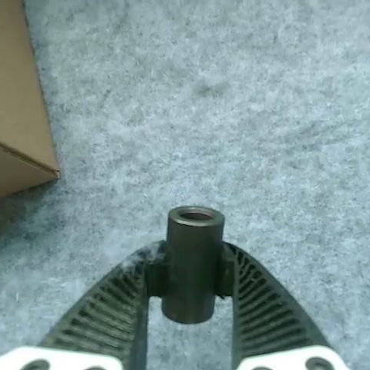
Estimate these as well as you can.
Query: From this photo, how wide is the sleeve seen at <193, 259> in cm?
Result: about 1.8 cm
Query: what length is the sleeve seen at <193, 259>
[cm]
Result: about 3.8 cm
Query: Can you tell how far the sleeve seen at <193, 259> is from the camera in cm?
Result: about 10.9 cm
